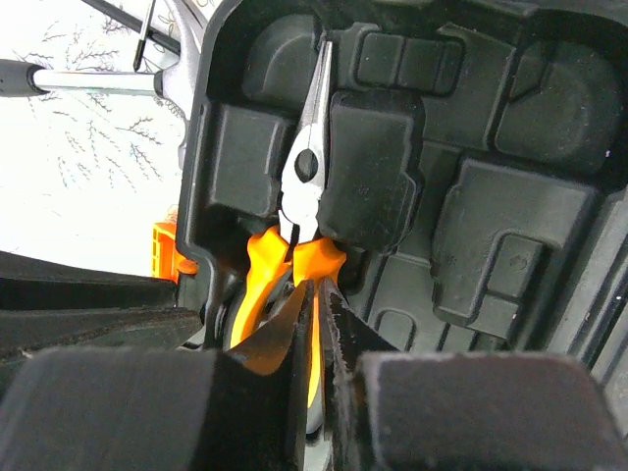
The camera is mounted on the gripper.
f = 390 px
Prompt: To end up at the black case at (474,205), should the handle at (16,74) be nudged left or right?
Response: right

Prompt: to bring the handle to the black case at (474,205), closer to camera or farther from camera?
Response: closer

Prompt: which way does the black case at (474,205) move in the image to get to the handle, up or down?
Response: up

